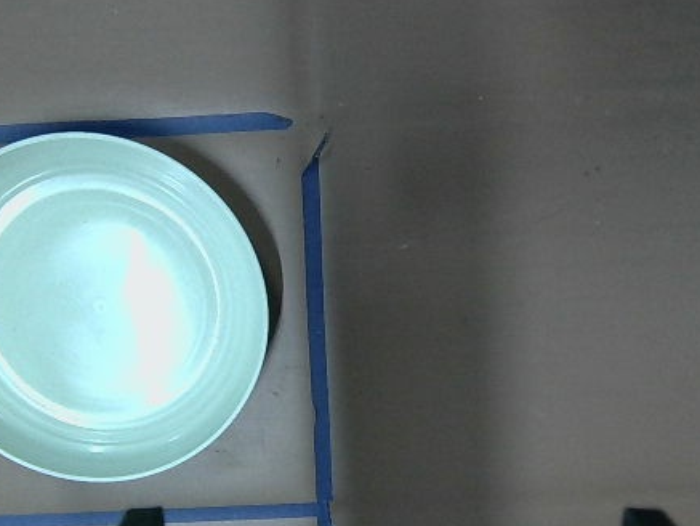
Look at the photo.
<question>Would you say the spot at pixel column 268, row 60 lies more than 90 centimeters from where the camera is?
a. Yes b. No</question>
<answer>b</answer>
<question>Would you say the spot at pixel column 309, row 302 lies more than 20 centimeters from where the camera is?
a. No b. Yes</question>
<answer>b</answer>
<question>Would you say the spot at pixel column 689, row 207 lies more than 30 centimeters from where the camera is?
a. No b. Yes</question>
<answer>b</answer>
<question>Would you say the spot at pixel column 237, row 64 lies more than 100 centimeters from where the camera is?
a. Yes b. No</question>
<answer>b</answer>
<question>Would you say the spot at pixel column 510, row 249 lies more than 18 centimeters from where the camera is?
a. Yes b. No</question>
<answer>a</answer>
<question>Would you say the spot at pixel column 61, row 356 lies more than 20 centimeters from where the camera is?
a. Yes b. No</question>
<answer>a</answer>
